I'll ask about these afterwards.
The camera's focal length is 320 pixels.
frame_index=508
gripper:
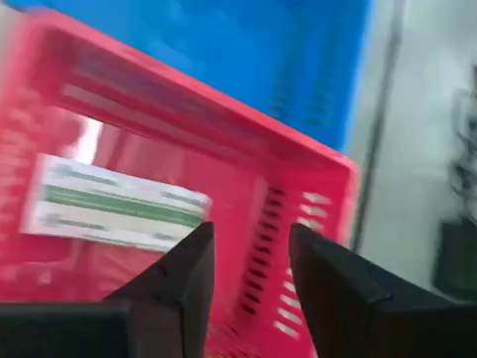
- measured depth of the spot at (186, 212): 169 mm
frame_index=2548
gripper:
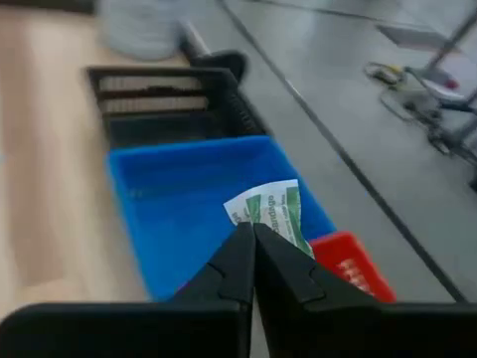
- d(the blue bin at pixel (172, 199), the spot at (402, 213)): 1878 mm
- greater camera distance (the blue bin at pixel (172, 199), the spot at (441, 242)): the spot at (441, 242)
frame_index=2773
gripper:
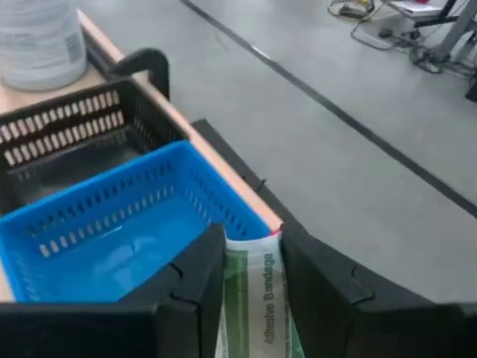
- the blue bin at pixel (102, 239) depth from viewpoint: 265 mm
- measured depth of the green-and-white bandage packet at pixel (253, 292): 94 mm
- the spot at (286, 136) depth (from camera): 1756 mm
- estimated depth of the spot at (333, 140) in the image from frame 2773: 1787 mm
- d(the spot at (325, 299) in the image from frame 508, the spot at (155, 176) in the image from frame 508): 107 mm
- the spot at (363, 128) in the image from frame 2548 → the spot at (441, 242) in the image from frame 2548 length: 911 mm
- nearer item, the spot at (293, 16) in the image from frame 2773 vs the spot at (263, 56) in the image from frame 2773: the spot at (263, 56) in the image from frame 2773
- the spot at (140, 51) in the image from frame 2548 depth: 404 mm
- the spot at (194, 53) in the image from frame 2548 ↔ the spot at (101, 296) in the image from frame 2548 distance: 334 mm
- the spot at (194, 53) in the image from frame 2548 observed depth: 439 mm
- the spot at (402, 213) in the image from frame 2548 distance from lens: 1879 mm
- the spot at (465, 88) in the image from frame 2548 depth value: 3047 mm
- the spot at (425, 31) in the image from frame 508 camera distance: 2046 mm
